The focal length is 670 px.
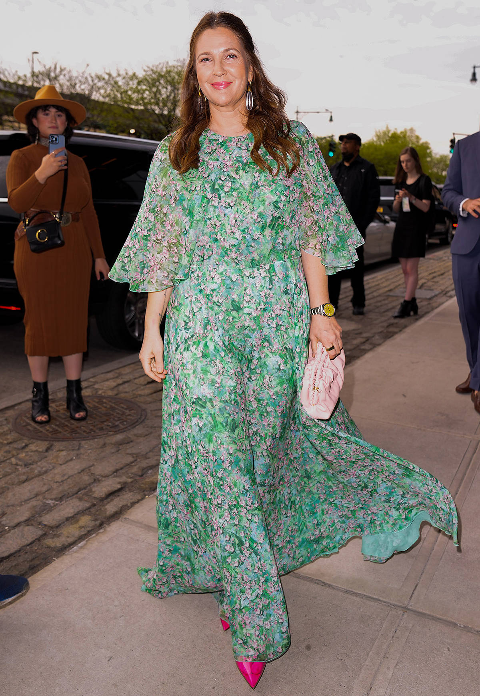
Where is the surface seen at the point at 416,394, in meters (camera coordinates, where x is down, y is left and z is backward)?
(0.39, -1.47, -5.63)

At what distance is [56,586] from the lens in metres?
2.96

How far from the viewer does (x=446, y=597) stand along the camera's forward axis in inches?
114

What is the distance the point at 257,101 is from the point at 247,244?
55cm

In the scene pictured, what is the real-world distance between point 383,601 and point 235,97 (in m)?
2.13

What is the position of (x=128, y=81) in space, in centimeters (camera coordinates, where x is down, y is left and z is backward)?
(-1639, 685, -4144)

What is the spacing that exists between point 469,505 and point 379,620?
3.92 feet

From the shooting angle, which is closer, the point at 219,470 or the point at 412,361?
the point at 219,470

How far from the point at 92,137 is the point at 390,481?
16.3ft

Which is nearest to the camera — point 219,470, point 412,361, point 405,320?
point 219,470

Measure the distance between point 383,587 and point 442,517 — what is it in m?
0.63

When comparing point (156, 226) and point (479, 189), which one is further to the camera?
point (479, 189)

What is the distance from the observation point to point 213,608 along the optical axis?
2850mm

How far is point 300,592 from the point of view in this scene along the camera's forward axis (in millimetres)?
2961

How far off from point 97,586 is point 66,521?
0.67 metres

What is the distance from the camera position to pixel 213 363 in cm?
240

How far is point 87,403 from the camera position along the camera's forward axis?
17.7 feet

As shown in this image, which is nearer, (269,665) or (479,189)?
(269,665)

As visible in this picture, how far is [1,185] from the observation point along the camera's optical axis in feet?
19.3

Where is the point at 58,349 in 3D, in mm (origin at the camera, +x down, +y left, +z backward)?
(14, 1308, -4859)

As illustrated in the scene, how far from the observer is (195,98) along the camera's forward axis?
2535mm

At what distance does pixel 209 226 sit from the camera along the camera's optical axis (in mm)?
2367

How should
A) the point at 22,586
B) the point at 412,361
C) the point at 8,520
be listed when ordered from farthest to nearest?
1. the point at 412,361
2. the point at 8,520
3. the point at 22,586
